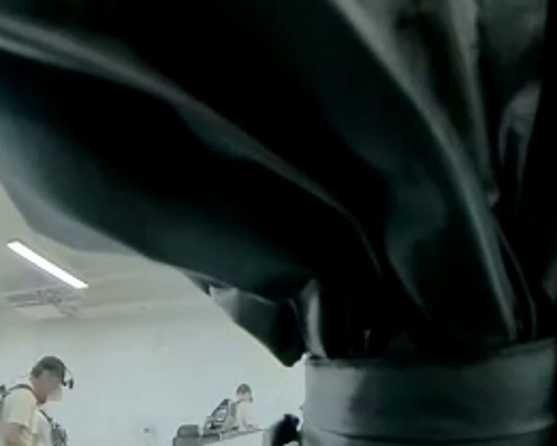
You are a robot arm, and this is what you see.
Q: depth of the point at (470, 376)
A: roughly 0.2 feet
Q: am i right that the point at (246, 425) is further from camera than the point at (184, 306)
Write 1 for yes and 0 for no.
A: 0
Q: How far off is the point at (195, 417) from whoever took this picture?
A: roughly 13.5 feet
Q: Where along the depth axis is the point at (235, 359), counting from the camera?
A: roughly 14.4 feet
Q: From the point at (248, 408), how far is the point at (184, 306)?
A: roughly 5.5 feet
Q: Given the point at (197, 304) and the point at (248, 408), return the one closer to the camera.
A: the point at (248, 408)
